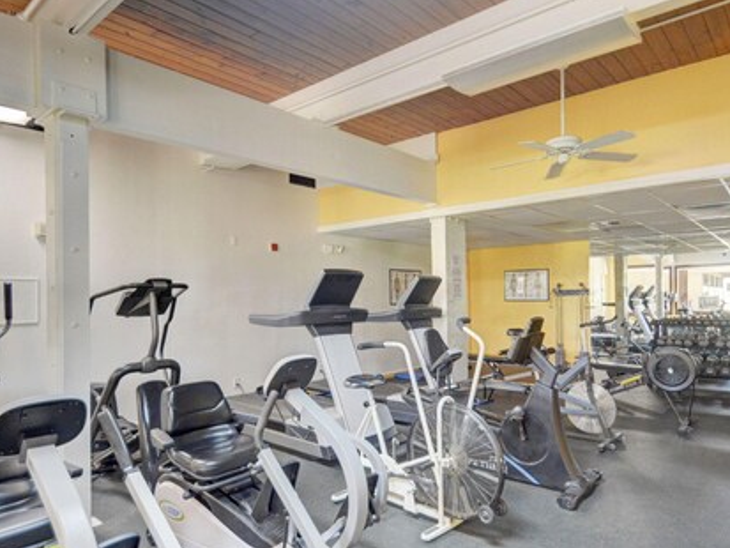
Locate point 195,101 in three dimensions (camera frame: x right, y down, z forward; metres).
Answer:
(-1.32, -1.36, 4.04)

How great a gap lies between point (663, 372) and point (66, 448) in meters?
5.52

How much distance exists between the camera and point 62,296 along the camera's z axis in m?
3.17

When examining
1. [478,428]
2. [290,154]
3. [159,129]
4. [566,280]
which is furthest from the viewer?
[566,280]

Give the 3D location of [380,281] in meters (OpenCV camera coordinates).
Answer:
(0.31, 0.15, 9.04)

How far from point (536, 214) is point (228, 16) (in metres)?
4.36

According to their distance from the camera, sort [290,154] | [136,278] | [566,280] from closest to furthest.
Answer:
1. [290,154]
2. [136,278]
3. [566,280]

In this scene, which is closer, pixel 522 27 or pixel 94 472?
pixel 522 27

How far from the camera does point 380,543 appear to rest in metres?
2.93

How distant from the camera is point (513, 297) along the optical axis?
10168 millimetres

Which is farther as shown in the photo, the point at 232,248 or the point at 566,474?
the point at 232,248

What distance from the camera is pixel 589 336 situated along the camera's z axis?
8233 mm

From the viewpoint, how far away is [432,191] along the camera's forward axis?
6.45 meters

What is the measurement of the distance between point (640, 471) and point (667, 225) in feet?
15.8

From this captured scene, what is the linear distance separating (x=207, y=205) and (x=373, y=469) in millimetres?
4839

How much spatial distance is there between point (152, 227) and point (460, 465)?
4571 millimetres

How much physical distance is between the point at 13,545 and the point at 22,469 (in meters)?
0.44

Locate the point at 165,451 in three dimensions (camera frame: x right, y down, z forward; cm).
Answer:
(-113, 102, 291)

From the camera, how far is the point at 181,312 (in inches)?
247

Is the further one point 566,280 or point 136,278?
point 566,280

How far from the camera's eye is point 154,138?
3.87 meters

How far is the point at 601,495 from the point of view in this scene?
3.49 m

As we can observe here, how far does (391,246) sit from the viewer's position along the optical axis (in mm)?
9270
